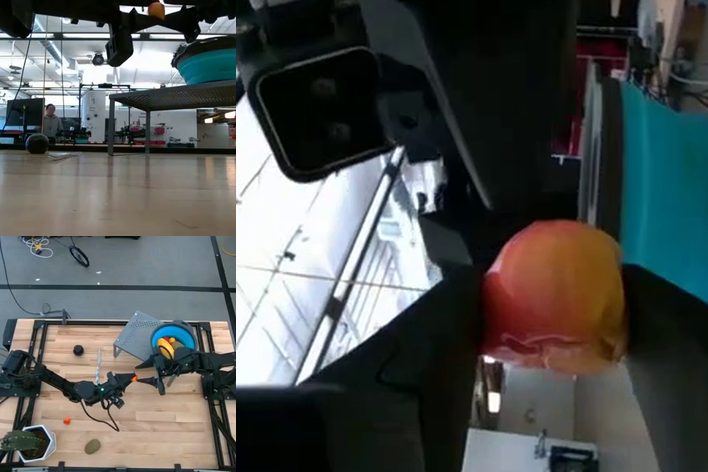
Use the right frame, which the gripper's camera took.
Would you mind estimating how wide the small orange fruit @ <552, 290> is in mm? Tell me briefly.
The small orange fruit @ <552, 290> measures 25 mm across.
How far from the camera would you say the small orange fruit @ <552, 290> is in mm? Tell me briefly.
From the viewpoint of this photo, the small orange fruit @ <552, 290> is 85 mm away.
